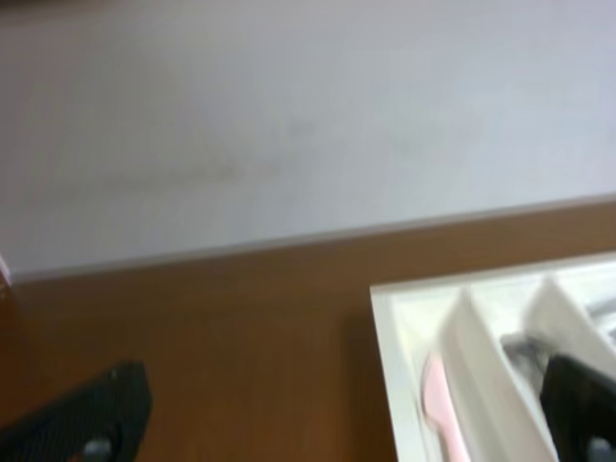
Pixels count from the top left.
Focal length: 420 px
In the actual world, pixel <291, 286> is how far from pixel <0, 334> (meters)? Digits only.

0.370

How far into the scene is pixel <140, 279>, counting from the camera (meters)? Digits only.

0.621

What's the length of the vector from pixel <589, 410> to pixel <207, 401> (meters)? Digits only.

0.363

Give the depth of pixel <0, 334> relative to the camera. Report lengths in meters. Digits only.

0.557

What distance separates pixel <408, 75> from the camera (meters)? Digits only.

0.558

